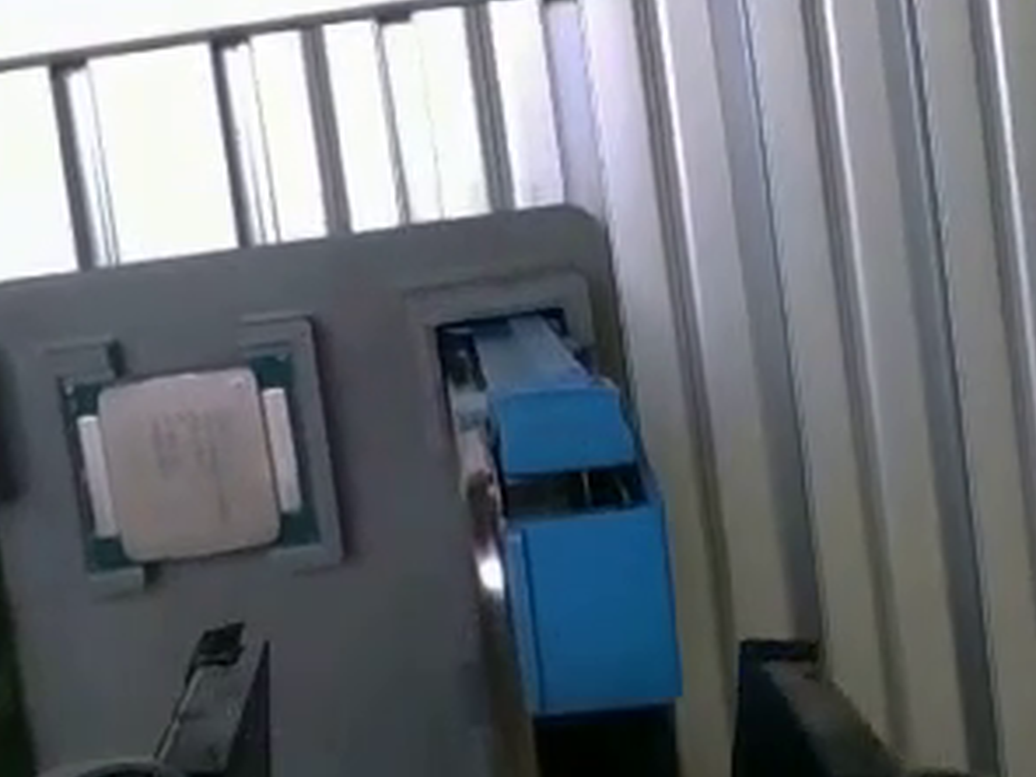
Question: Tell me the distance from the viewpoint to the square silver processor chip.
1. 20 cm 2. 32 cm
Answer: 2. 32 cm

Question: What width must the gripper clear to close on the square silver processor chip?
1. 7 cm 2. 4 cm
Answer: 2. 4 cm

